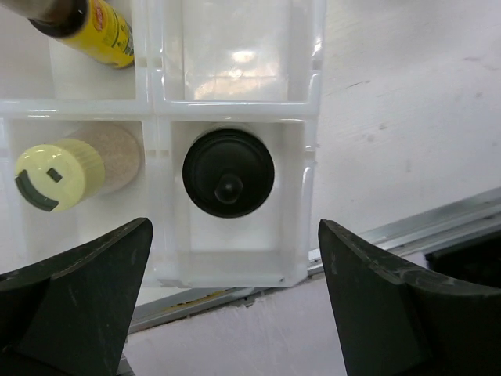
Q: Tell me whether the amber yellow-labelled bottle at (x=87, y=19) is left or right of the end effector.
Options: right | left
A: left
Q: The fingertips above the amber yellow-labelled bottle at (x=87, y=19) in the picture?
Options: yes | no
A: no
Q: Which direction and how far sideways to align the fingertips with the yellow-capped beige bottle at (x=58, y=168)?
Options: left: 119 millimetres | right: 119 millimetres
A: left: 119 millimetres
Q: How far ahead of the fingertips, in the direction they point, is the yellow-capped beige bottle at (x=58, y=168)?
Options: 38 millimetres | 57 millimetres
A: 57 millimetres
